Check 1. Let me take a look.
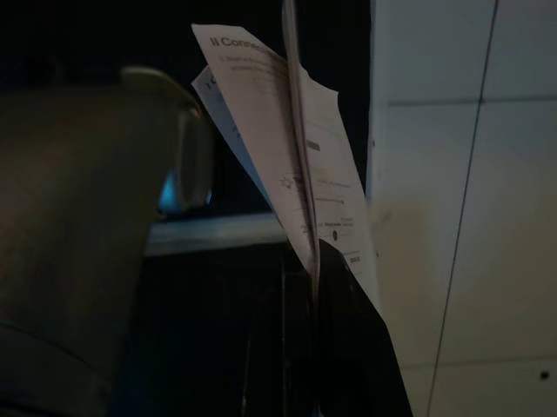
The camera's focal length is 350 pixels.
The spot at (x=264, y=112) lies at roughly 4.1 inches from the camera.
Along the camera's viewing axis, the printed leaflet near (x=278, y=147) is 4.0 inches out.
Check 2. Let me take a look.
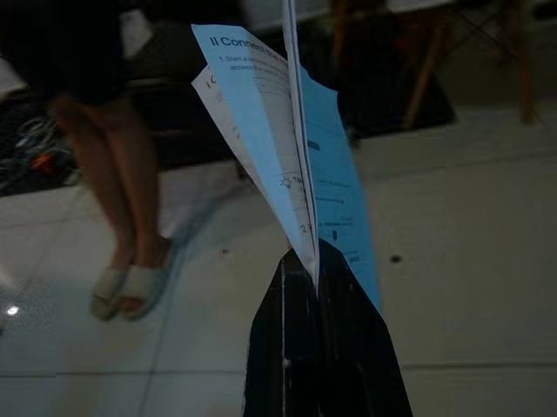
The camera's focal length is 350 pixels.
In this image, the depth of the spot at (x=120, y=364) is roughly 35.2 inches.
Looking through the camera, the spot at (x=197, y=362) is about 33.4 inches away.
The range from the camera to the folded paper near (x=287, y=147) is 4.3 inches.
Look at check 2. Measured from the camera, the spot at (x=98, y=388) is 34.1 inches away.
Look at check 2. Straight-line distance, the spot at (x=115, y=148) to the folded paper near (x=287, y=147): 36.0 inches.
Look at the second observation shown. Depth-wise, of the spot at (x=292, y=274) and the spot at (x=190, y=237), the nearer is the spot at (x=292, y=274).
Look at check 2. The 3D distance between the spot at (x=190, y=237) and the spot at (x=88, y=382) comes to 18.5 inches.
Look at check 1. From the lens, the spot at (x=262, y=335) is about 2.8 inches away.
